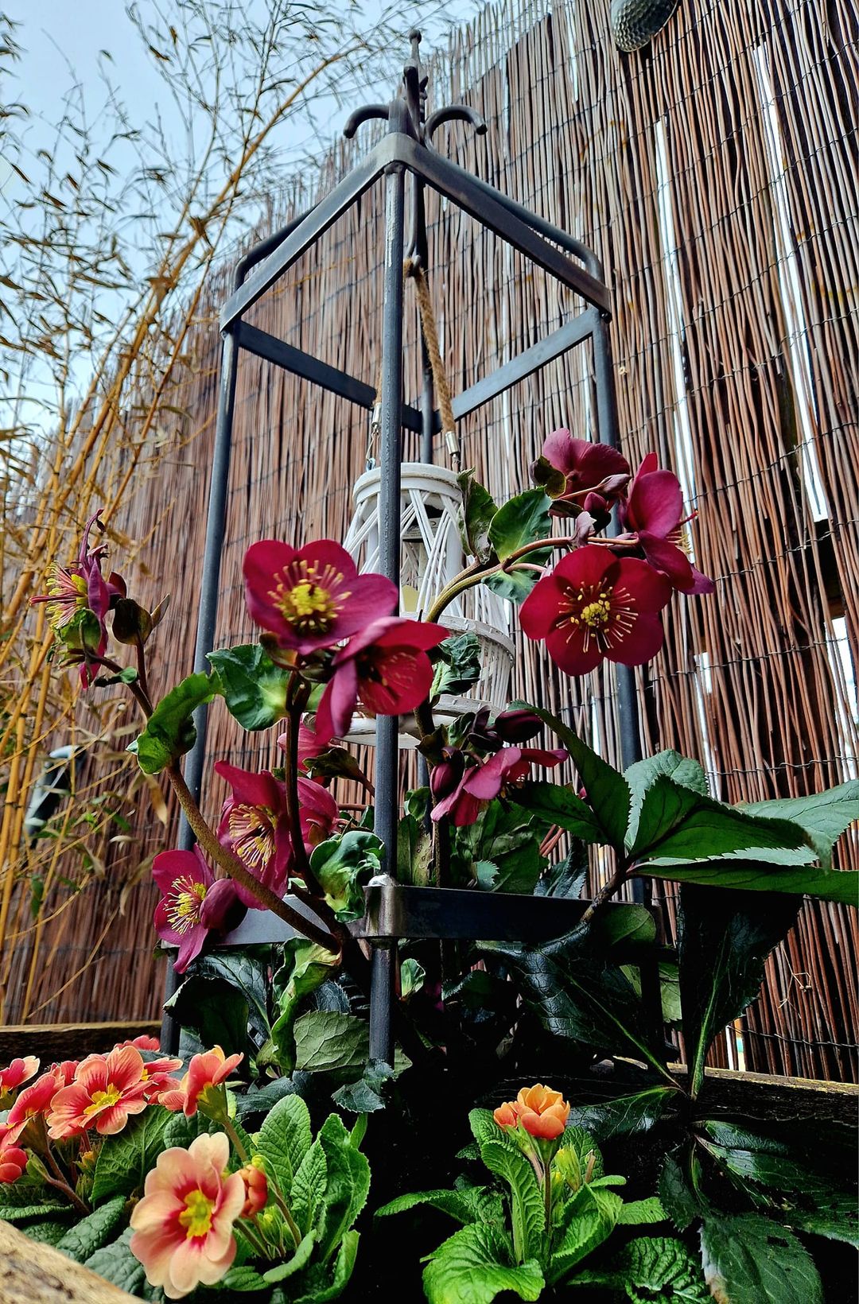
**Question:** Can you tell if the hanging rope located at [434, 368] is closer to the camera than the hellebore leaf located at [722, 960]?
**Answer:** no

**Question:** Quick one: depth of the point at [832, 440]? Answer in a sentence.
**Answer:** That's 93.7 cm.

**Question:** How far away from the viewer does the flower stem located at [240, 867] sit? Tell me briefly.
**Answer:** Somewhere near 56.0 cm.

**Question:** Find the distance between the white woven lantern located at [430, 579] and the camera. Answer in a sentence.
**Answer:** I'd estimate 78.8 cm.

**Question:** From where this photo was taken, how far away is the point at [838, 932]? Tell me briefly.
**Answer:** Looks like 85.8 cm.

